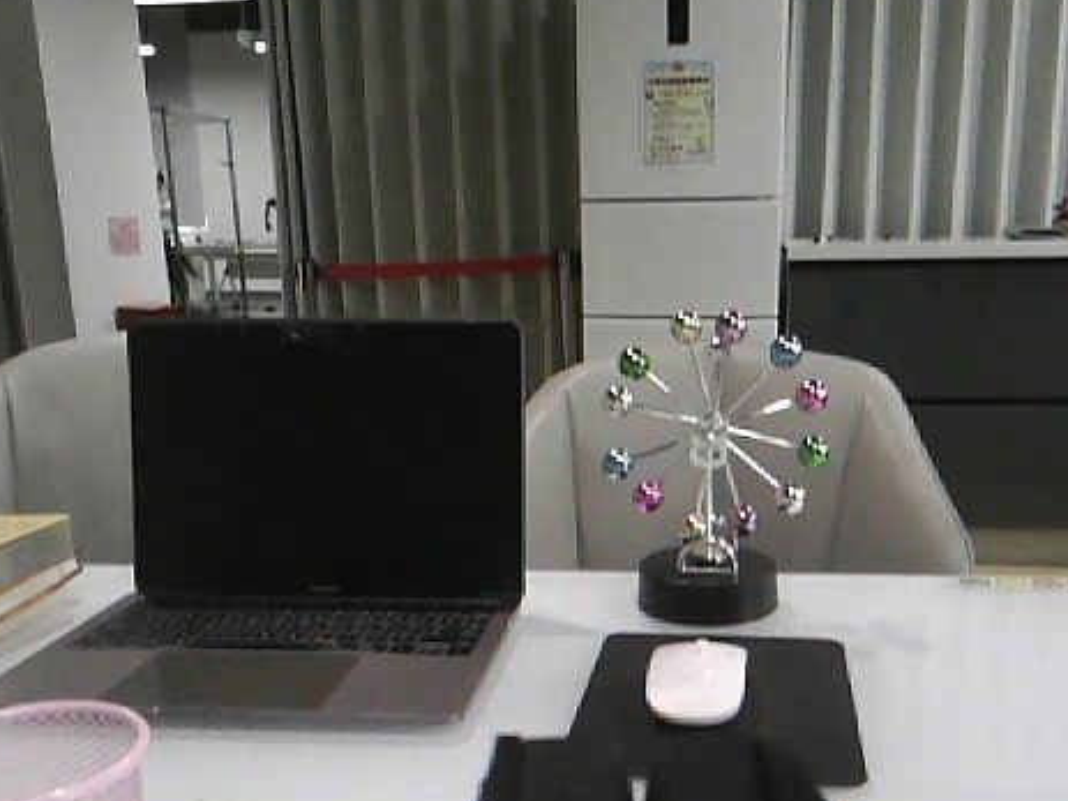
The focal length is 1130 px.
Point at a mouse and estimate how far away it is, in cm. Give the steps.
Location: (697, 677)
Edges: (646, 678), (743, 685)
Span in the image = sqrt((743 - 646)^2 + (685 - 678)^2) = 97 px
Actual span: about 5.6 cm
Distance = focal length * actual span / span in the image = 1130 * 5.6 / 97 = 65.2 cm
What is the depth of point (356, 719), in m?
0.653
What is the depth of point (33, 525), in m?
0.833
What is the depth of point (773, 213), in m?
3.200
